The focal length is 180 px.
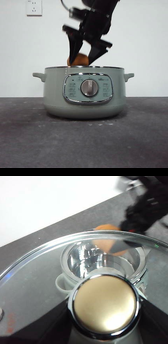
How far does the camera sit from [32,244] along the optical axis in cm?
78.2

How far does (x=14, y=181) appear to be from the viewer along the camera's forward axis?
27.00 inches

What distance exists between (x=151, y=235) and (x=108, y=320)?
2.362 ft

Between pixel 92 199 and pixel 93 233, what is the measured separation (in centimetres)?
76.2

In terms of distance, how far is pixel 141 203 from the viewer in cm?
35.8

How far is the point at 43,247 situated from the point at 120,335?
0.161 m

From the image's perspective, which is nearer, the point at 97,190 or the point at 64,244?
the point at 64,244

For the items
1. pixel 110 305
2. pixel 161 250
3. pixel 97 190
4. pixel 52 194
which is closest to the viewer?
pixel 110 305

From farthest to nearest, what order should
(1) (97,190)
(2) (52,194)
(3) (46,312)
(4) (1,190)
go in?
1. (1) (97,190)
2. (2) (52,194)
3. (4) (1,190)
4. (3) (46,312)

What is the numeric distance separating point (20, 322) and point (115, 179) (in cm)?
94.8

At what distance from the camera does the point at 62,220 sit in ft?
2.928

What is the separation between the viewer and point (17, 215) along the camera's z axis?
759mm

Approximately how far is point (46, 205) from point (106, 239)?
636 millimetres

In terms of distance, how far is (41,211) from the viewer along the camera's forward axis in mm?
815

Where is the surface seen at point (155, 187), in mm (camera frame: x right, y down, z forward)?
(132, -133, 326)

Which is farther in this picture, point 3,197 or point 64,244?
point 3,197

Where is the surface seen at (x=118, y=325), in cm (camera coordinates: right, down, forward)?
(1.8, 3.4, 9.1)

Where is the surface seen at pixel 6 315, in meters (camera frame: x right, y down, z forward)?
(-0.079, 0.057, 0.195)

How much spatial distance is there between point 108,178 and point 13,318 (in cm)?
90.8

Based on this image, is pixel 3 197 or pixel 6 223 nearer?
pixel 3 197

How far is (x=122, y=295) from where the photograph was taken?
102 millimetres

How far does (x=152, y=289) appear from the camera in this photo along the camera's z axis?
550 mm

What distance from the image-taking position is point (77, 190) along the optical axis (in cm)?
86.8
